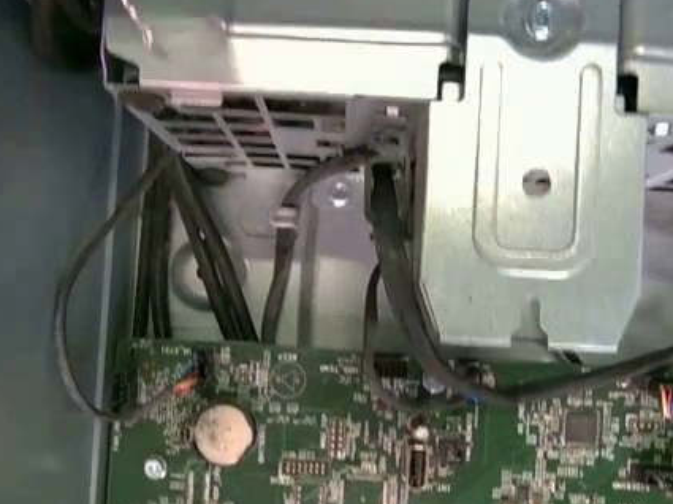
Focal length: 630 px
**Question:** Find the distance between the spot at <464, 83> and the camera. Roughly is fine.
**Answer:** It's roughly 0.14 m from the lens.

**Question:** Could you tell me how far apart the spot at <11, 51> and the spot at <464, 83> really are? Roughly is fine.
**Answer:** Looks like 0.10 m.

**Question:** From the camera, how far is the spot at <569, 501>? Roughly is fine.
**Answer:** The camera is 0.21 m from the spot at <569, 501>.

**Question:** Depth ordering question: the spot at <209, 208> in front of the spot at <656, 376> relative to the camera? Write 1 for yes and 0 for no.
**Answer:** 0

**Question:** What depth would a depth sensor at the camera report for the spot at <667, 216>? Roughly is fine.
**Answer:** Somewhere near 0.23 m.

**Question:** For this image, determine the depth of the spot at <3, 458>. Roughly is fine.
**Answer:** About 0.15 m.

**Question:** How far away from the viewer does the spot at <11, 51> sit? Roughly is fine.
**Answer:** Maybe 0.15 m.

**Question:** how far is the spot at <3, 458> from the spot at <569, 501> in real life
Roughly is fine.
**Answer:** Straight line: 0.18 m.

